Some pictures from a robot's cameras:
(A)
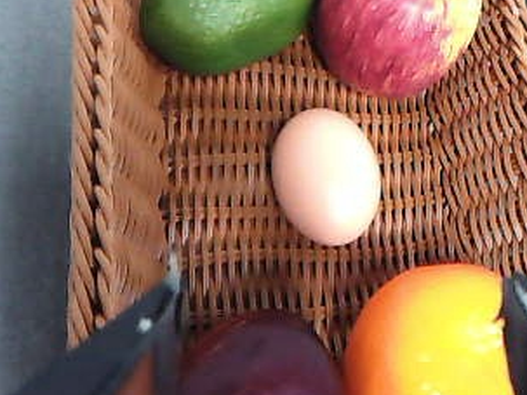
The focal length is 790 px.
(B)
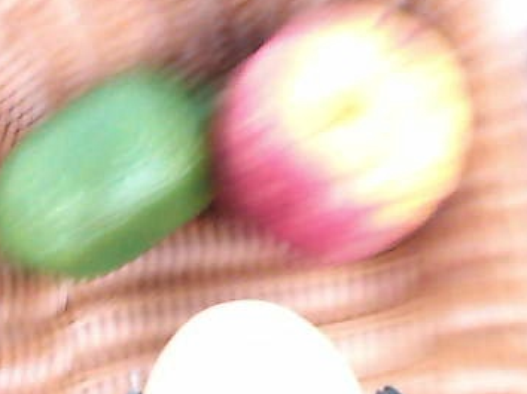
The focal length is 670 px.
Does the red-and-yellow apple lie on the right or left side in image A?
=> Right.
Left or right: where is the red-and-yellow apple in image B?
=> Right.
